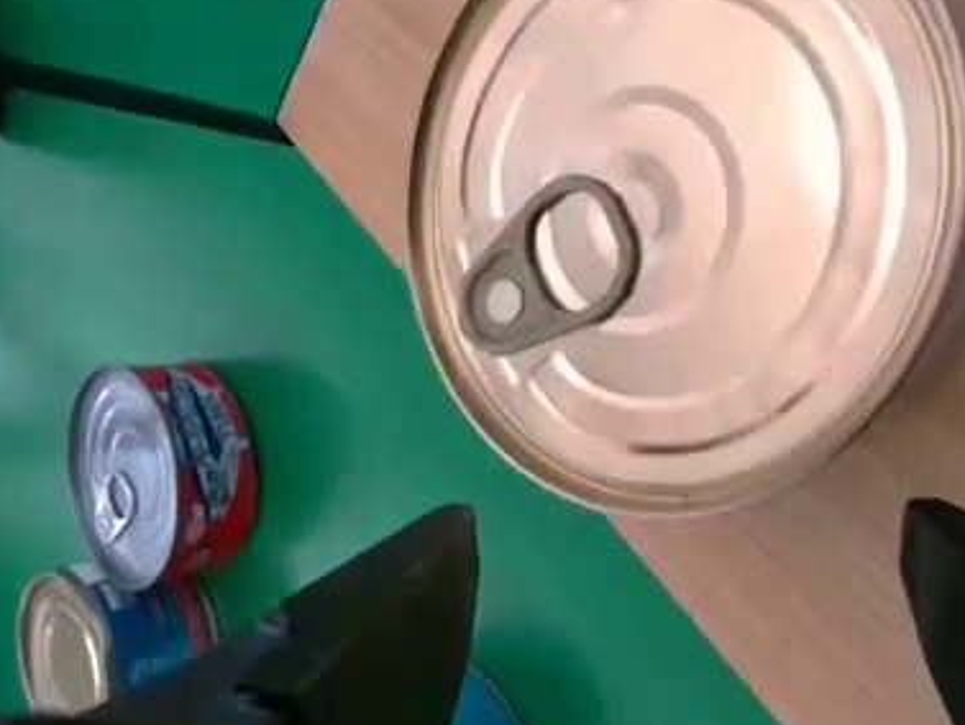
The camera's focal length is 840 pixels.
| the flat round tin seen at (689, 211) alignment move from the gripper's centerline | 1 mm to the right, 40 mm up |
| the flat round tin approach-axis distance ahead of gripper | 21 mm |
